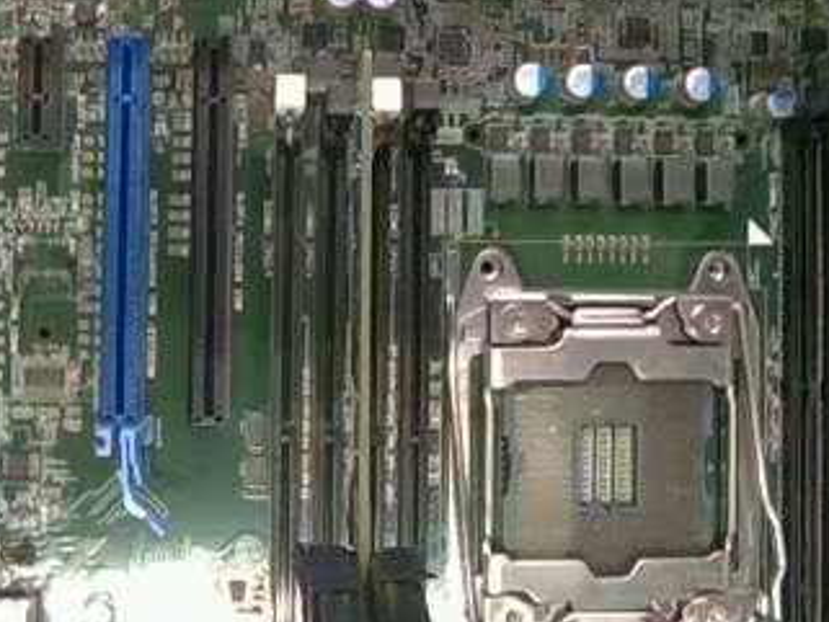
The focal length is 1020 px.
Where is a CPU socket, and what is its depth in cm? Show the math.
Location: (610, 455)
Edges: (453, 461), (765, 461)
Apparent size = 765 - 453 = 312 px
Real size ≈ 7.7 cm
Depth = focal length · real size / apparent size = 1020 · 7.7 / 312 = 25.2 cm
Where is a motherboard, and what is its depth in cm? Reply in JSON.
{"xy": [140, 241], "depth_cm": 24.1}
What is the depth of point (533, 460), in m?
0.243
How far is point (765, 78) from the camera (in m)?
0.251
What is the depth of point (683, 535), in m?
0.244
